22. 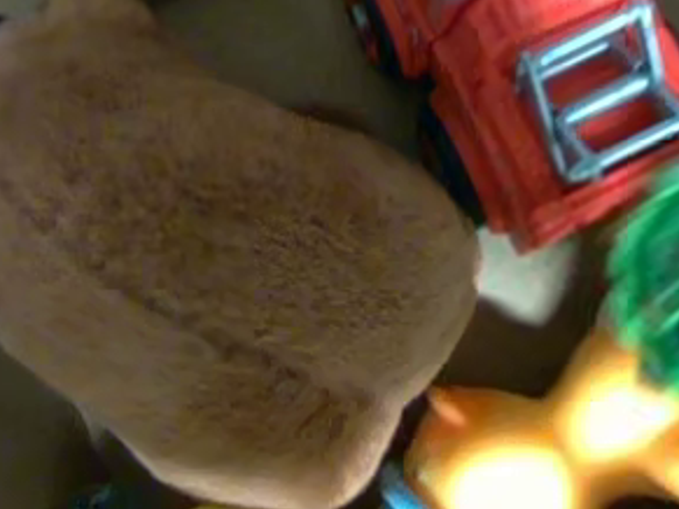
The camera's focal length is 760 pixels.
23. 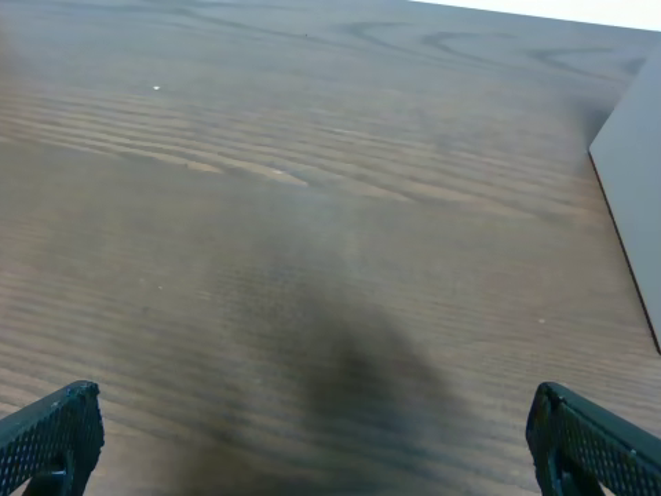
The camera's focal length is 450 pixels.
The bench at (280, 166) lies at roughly 325 millimetres from the camera.
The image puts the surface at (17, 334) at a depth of 223 millimetres.
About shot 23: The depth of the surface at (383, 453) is 204 millimetres.
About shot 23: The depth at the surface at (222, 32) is 450 millimetres.
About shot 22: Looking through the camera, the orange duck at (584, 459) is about 152 millimetres away.
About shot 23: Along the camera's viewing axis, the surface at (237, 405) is 211 millimetres out.
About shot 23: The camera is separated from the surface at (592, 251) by 297 millimetres.
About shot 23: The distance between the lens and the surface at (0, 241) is 259 millimetres.
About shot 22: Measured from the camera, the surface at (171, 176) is 124 millimetres away.
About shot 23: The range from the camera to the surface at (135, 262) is 258 millimetres.
